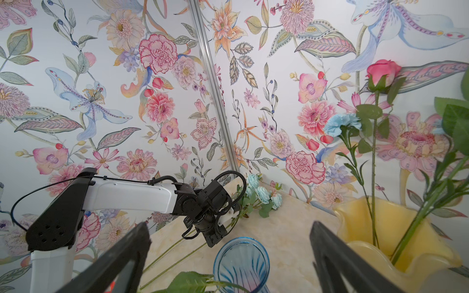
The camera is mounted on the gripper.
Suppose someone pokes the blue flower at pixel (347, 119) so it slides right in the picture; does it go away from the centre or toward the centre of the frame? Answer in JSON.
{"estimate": "away from the centre"}
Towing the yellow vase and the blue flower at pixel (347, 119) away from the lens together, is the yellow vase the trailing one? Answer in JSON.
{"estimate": "yes"}
